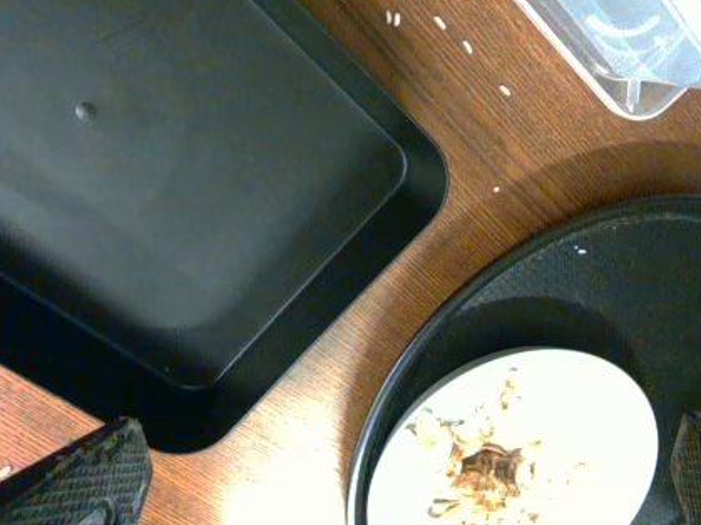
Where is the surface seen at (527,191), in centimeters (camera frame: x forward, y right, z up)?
(28.3, 9.6, 3.8)

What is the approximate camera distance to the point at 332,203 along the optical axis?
0.886ft

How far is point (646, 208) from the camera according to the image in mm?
281

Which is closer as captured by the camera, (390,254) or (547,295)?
(390,254)

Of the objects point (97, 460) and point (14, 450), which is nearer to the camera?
point (97, 460)

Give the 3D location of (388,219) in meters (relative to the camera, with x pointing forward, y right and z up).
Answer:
(0.268, 0.020, 0.021)

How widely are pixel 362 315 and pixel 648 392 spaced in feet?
0.654

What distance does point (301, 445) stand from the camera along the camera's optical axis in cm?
31.7

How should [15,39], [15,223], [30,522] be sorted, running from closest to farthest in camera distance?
[30,522] < [15,39] < [15,223]

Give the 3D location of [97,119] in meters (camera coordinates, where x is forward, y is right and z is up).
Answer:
(0.247, -0.108, 0.062)

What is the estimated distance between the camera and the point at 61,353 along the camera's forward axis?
263 mm

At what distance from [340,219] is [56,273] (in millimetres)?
133

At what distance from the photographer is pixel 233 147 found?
257mm

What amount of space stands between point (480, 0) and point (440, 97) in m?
0.048

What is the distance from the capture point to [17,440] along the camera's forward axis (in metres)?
0.295

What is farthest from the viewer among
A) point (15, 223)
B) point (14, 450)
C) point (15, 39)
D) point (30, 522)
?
point (14, 450)

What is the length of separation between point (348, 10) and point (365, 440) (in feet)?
0.708

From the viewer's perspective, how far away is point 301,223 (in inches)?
10.71

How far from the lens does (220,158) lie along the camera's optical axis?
0.845ft

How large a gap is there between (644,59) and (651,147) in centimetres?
5.0

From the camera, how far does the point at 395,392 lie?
293 millimetres

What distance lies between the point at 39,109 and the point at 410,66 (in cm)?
16.2
